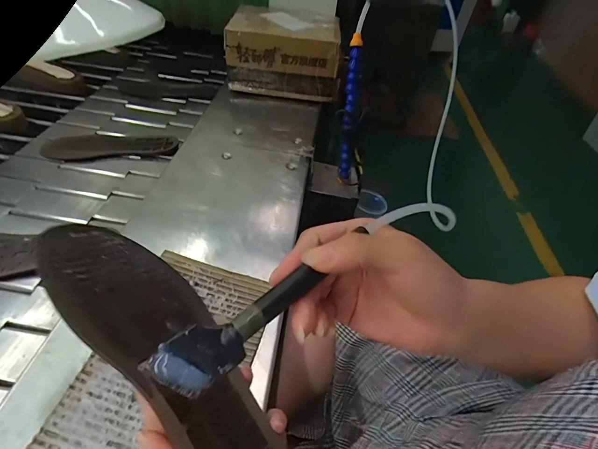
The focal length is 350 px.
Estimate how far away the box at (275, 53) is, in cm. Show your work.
Endpoints: (224, 53), (341, 53)
Actual size: about 27.8 cm
Apparent size = 341 - 224 = 117 px
Distance = focal length * actual size / apparent size = 350 * 27.8 / 117 = 83.2 cm
